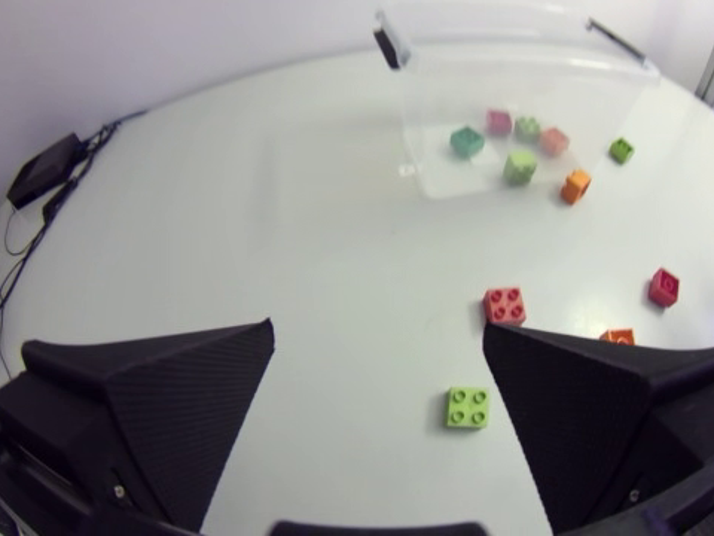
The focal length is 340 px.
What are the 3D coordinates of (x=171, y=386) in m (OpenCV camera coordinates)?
(-0.037, 0.024, 0.057)

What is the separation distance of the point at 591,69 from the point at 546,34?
0.631 ft

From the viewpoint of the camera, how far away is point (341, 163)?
0.409 m

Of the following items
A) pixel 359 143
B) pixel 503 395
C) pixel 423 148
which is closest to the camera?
pixel 503 395

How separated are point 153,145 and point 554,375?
2.139 ft

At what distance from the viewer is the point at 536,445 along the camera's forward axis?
0.225ft

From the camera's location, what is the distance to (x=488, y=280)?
30.5 centimetres

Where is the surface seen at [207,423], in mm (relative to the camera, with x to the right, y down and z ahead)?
(-35, 37, 68)

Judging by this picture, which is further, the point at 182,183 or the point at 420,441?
the point at 182,183

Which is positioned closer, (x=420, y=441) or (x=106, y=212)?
(x=420, y=441)

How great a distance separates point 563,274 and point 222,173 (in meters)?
0.440

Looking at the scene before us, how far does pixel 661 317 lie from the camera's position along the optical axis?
0.821 ft

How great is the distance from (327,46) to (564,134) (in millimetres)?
504

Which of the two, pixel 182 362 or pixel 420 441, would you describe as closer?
pixel 182 362

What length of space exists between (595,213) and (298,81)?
1.742ft

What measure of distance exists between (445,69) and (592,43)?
10.61 inches

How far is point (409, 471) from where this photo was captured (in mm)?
228

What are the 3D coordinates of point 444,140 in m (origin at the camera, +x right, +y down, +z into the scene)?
(0.078, -0.115, 0.283)

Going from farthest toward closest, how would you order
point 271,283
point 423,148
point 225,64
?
1. point 225,64
2. point 271,283
3. point 423,148

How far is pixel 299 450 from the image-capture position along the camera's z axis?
247 mm

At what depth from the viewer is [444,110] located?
250 mm

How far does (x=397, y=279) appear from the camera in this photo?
1.044 ft

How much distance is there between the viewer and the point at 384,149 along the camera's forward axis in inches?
16.32
